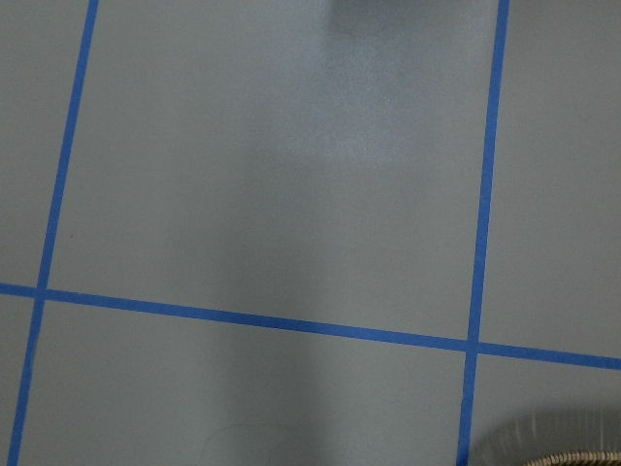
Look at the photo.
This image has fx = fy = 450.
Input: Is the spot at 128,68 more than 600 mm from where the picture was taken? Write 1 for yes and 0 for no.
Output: 0
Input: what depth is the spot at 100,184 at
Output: Depth: 427 mm.
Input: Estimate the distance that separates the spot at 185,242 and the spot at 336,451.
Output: Best guess: 234 mm.
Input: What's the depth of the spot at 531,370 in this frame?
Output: Estimated at 396 mm.
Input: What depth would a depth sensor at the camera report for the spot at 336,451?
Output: 398 mm, roughly.
